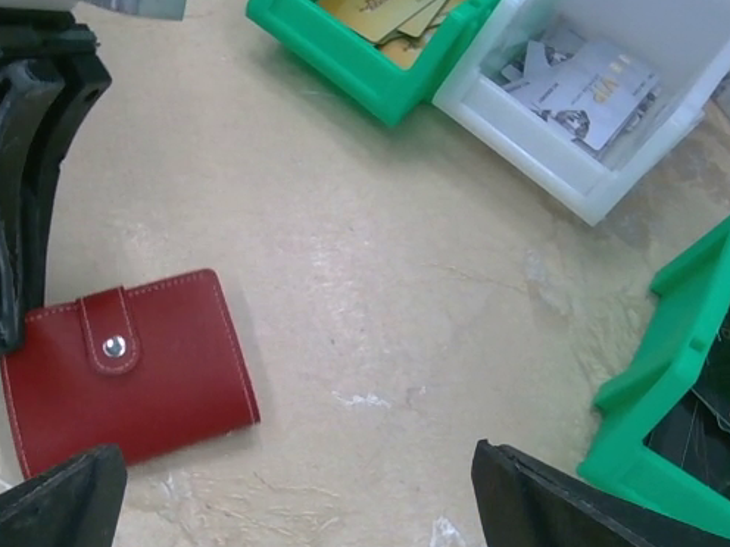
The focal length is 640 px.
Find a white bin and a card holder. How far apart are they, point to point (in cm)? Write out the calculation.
White bin: at (665, 8), depth ≈ 41.6 cm
Card holder: at (124, 375), depth ≈ 28.4 cm
Difference in the image plane ≈ 39.2 cm
Depth difference = 41.6 − 28.4 = 13.2 cm
Total distance = √(difference in the image plane² + depth difference²) = √(39.2² + 13.2²) = 41.4 cm
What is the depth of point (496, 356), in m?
0.346
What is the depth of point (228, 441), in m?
0.305
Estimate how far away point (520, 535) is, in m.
0.119
